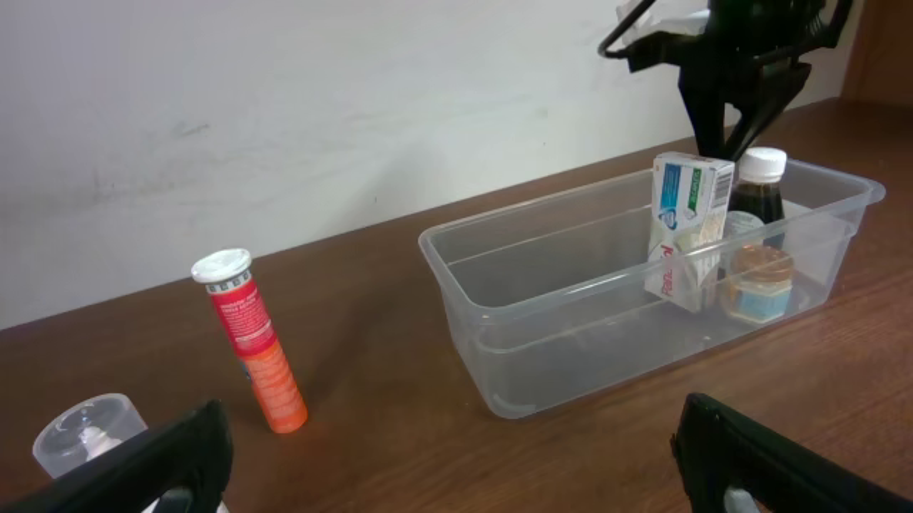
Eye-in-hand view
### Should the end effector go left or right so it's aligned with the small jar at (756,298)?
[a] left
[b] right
b

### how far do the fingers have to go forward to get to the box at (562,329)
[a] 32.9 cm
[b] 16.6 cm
b

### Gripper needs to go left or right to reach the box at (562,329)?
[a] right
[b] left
a

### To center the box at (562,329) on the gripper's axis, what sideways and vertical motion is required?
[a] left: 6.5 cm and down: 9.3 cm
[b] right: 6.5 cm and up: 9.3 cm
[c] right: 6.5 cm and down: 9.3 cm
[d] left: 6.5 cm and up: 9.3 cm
c

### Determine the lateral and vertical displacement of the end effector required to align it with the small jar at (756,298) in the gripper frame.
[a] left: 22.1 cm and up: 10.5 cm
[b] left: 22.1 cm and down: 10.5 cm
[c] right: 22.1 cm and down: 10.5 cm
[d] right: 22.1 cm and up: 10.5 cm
c

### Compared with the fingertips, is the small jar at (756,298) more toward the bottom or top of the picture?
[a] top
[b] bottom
a

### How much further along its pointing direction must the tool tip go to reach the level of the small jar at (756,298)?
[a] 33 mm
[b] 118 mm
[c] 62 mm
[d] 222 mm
d

